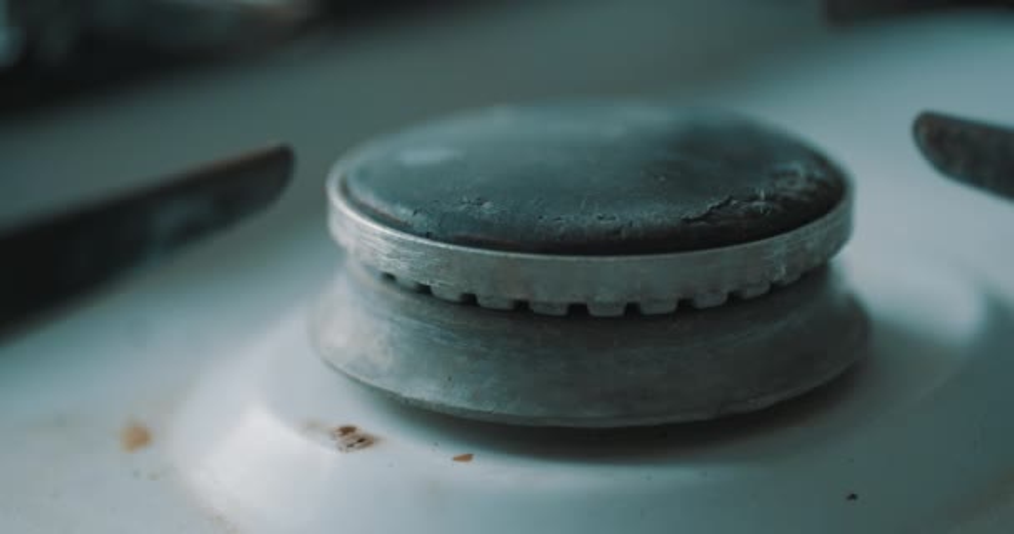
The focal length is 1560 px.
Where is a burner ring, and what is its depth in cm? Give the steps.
Location: (589, 271)
Edge pixels: (334, 236), (824, 261)
Apparent size = sqrt((824 - 334)^2 + (261 - 236)^2) = 491 px
Actual size: about 6.4 cm
Distance from the camera = focal length * actual size / apparent size = 1560 * 6.4 / 491 = 20.3 cm
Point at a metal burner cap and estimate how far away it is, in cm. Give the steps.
Location: (589, 209)
Edge pixels: (334, 204), (849, 209)
Apparent size = sqrt((849 - 334)^2 + (209 - 204)^2) = 515 px
Actual size: about 7.0 cm
Distance from the camera = focal length * actual size / apparent size = 1560 * 7.0 / 515 = 21.2 cm
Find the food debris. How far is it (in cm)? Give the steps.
Location: (342, 436)
Edge pixels: (304, 426), (376, 443)
Apparent size = sqrt((376 - 304)^2 + (443 - 426)^2) = 74 px
Actual size: about 1.0 cm
Distance from the camera = focal length * actual size / apparent size = 1560 * 1.0 / 74 = 21.1 cm
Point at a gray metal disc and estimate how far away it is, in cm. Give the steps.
Location: (587, 352)
Edge pixels: (317, 347), (863, 352)
Apparent size = sqrt((863 - 317)^2 + (352 - 347)^2) = 546 px
Actual size: about 7.3 cm
Distance from the camera = focal length * actual size / apparent size = 1560 * 7.3 / 546 = 20.9 cm
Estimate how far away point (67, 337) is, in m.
0.262
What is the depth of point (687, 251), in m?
0.202
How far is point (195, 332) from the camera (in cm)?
26.4
